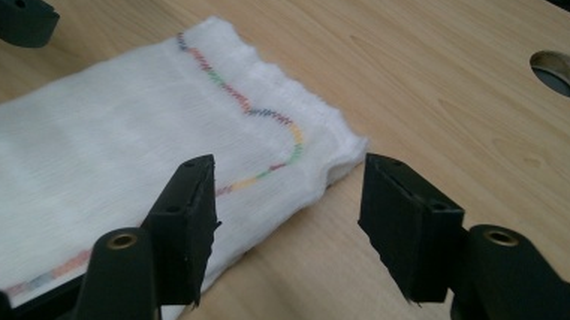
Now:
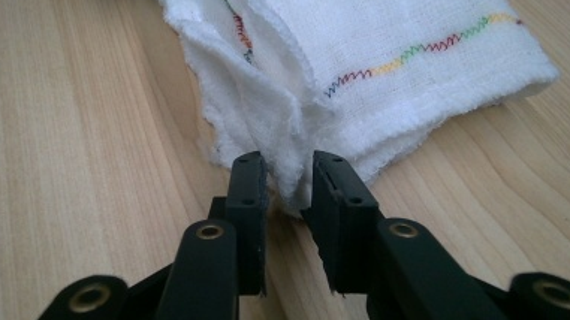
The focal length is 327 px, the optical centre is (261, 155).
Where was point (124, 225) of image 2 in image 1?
out of view
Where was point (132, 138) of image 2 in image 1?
out of view
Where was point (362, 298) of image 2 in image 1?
on the gripper
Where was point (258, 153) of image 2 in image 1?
on the gripper
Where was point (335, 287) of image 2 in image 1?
on the gripper
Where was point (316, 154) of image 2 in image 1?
on the gripper
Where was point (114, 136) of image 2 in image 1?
out of view
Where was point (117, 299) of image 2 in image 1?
on the gripper
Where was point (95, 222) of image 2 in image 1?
out of view
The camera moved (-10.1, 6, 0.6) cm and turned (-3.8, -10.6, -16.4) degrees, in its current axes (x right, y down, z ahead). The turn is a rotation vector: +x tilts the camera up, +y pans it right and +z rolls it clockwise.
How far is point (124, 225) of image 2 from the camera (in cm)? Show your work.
Same point in image 1: out of view, so can't triangulate
Depth by eye: about 11.0 cm
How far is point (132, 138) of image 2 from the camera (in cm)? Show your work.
Same point in image 1: out of view, so can't triangulate
Depth by eye: about 12.4 cm
